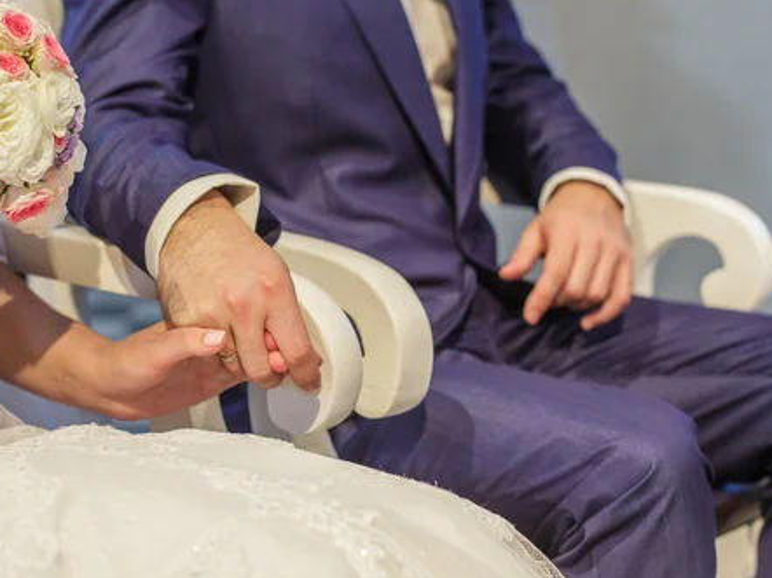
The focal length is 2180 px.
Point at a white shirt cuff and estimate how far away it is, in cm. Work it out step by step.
Location: (189, 198)
Edge pixels: (145, 240), (254, 182)
Size in the image = √((254 − 145)² + (240 − 182)²) = 123 px
Actual size ≈ 9.6 cm
Distance from the camera = focal length × actual size ÷ size in the image = 2180 × 9.6 ÷ 123 = 170.1 cm
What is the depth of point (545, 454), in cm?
175.0
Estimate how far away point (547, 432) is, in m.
1.761
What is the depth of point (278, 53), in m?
1.904
